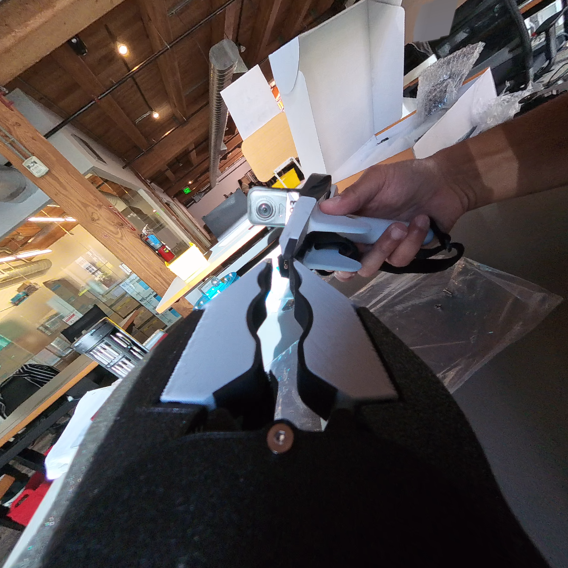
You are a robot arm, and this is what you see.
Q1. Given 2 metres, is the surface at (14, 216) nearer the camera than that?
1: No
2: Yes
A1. 1: No

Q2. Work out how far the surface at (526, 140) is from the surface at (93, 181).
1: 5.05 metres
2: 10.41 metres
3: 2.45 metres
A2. 1: 5.05 metres

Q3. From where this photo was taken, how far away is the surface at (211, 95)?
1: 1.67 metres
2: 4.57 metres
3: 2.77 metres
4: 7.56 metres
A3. 2: 4.57 metres

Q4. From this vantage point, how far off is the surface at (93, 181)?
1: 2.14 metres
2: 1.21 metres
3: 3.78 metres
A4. 3: 3.78 metres

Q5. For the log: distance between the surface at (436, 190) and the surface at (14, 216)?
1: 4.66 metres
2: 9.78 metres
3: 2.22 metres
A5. 1: 4.66 metres

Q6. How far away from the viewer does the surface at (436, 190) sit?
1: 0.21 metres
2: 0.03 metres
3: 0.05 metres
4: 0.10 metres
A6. 1: 0.21 metres

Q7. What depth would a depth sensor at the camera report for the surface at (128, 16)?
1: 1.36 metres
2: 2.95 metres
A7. 2: 2.95 metres

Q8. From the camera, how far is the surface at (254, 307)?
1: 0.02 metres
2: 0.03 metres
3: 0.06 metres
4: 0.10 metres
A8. 4: 0.10 metres

